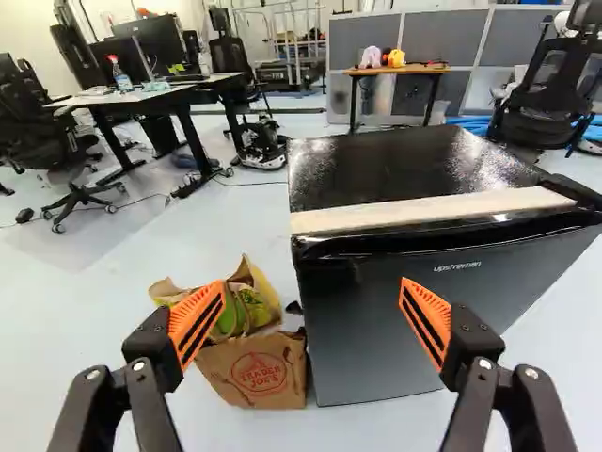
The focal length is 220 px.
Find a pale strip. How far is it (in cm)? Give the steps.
Location: (356, 217)
Opposite edges: (291, 224), (559, 194)
Apparent size = √((559 - 291)² + (224 - 194)²) = 270 px
Real size ≈ 40.0 cm
Distance = focal length · real size / apparent size = 220 · 40.0 / 270 = 32.6 cm
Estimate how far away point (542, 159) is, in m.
2.024
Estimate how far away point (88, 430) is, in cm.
7.9
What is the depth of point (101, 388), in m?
0.095
